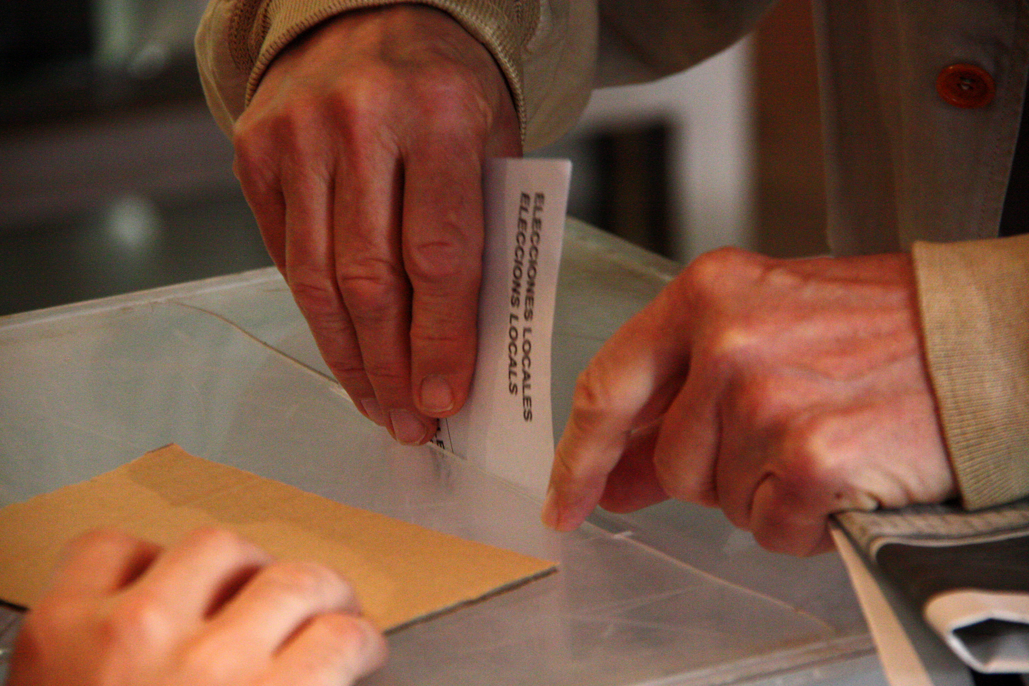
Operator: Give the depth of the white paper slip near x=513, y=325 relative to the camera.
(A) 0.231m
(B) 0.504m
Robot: (B) 0.504m
